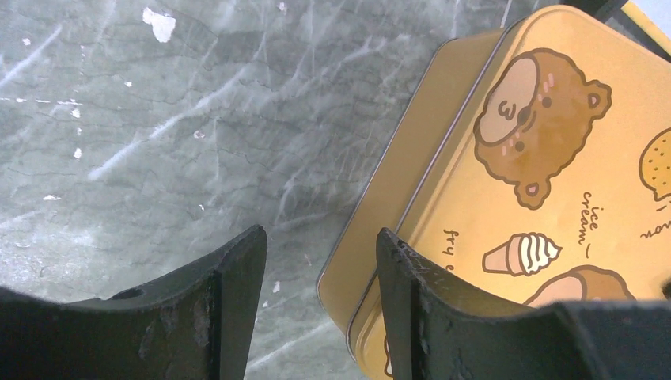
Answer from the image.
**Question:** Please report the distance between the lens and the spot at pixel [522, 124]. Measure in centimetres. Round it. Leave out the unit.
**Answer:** 14

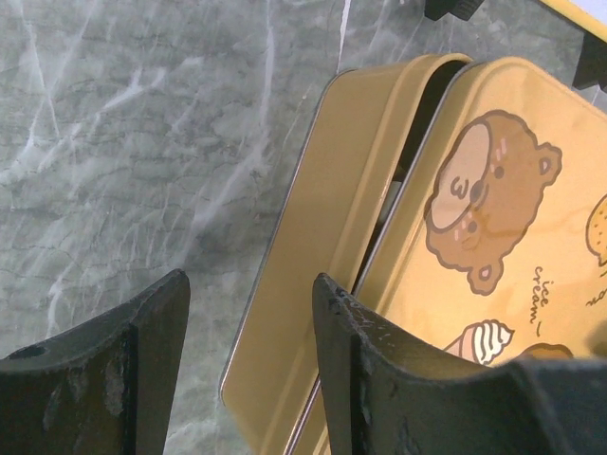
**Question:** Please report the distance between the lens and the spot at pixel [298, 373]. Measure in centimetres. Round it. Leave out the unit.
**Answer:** 15

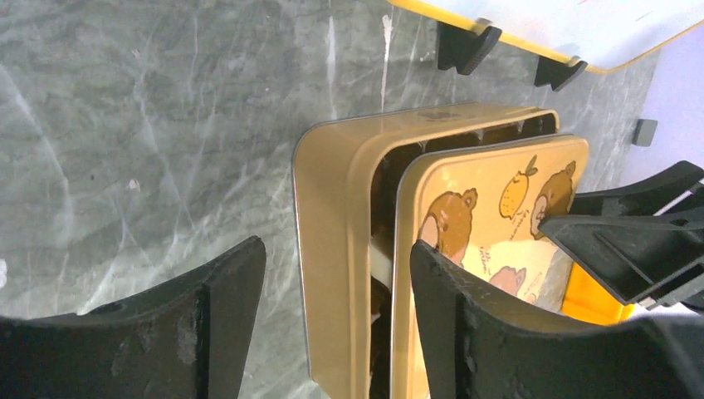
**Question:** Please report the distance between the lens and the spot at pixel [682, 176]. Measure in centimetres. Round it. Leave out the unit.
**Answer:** 27

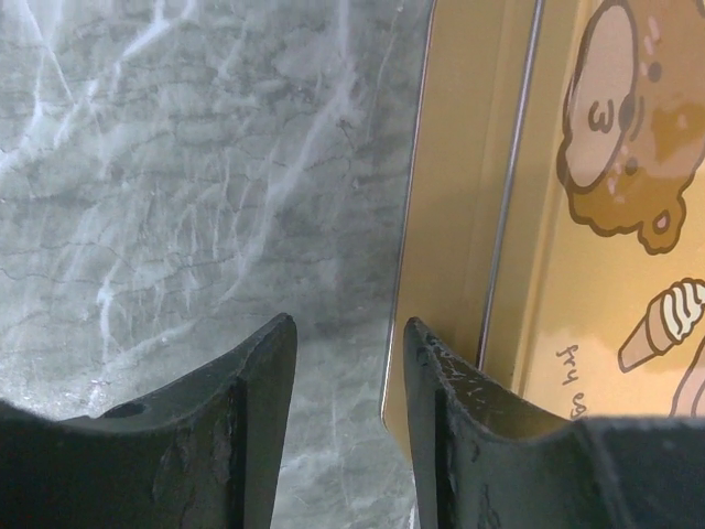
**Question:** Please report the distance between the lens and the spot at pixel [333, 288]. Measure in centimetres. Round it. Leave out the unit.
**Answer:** 17

